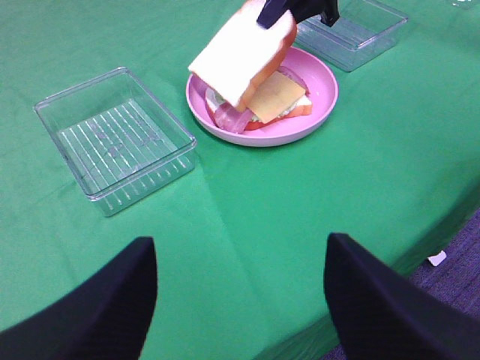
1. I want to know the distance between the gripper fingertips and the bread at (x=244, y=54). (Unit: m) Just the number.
0.353
